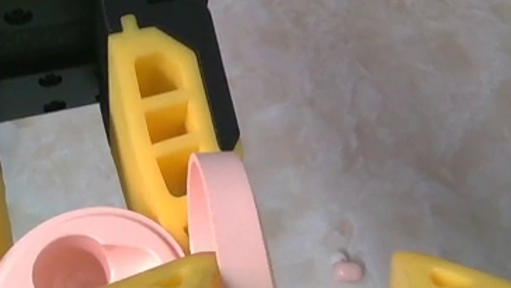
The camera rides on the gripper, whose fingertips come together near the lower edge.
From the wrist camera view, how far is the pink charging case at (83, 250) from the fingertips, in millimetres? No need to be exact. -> 51 millimeters
